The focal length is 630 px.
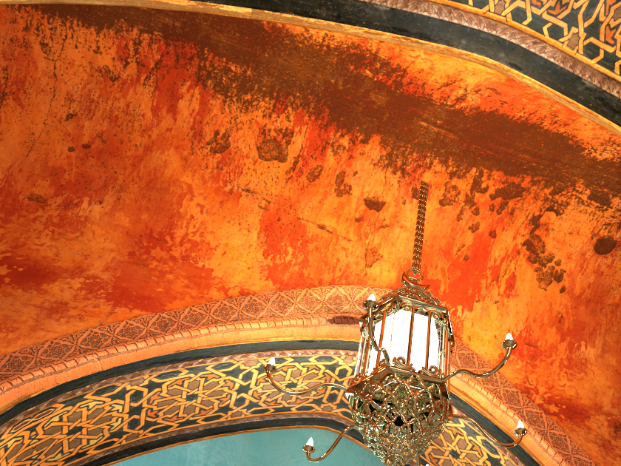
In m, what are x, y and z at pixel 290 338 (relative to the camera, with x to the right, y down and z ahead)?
(-0.11, 0.70, 4.26)

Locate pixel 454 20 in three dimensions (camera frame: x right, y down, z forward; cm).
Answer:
(65, -99, 294)

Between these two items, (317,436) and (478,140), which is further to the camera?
(317,436)

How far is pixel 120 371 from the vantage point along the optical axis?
3915mm

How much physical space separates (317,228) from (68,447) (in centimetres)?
206

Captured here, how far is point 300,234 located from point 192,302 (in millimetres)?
851

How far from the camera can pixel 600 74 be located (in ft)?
9.26

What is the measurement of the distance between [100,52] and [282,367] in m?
2.36

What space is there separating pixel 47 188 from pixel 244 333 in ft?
5.27

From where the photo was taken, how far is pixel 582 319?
178 inches

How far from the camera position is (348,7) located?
2.82 m

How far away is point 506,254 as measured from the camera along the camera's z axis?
456 centimetres

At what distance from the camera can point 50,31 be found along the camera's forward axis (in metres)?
4.44

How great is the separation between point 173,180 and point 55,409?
162 cm

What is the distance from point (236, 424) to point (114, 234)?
5.28 feet

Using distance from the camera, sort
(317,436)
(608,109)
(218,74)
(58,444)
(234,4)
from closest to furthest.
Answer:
1. (234,4)
2. (608,109)
3. (58,444)
4. (218,74)
5. (317,436)

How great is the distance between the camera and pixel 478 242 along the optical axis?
15.0 feet

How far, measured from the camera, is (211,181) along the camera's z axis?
4.58 meters

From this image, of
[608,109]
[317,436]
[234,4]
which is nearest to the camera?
[234,4]

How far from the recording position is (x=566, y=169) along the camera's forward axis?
165 inches

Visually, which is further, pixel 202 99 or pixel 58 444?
pixel 202 99

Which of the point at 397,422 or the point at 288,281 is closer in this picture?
the point at 397,422

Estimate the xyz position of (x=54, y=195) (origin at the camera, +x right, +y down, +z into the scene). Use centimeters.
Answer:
(-162, -23, 450)
